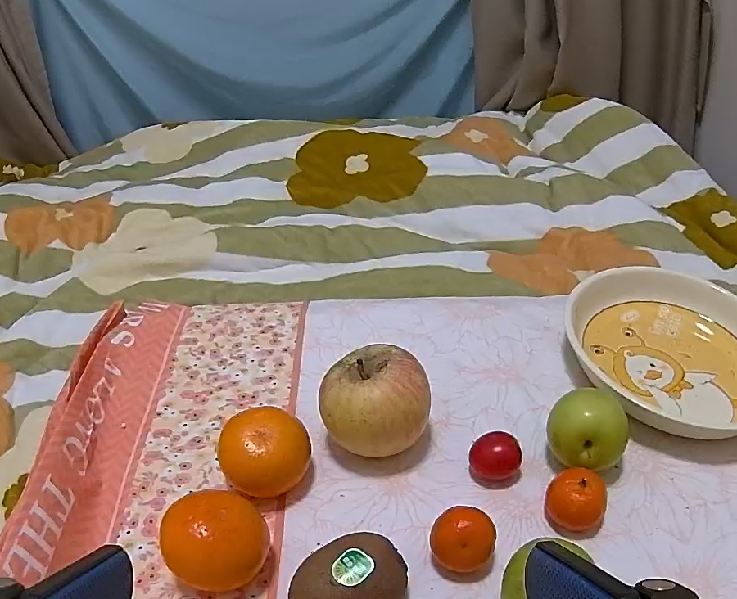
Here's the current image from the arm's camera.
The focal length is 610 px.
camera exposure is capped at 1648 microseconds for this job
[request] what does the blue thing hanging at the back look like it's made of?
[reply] it looks like it's made of fabric.
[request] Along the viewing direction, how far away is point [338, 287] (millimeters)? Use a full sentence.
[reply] The camera's distance to point [338, 287] comes out to 888 mm.
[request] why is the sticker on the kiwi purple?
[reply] the sticker on the kiwi is actually green, not purple.
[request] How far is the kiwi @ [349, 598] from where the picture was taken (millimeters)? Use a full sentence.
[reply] Looking through the camera, the kiwi @ [349, 598] is about 277 mm away.
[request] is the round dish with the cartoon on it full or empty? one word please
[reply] empty
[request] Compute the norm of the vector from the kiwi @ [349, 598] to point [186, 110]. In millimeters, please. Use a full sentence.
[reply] The kiwi @ [349, 598] and point [186, 110] are 1572 mm apart.
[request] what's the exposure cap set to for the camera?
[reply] 1648 microseconds
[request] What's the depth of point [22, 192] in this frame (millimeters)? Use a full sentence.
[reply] Point [22, 192] sits 1167 mm from the camera.
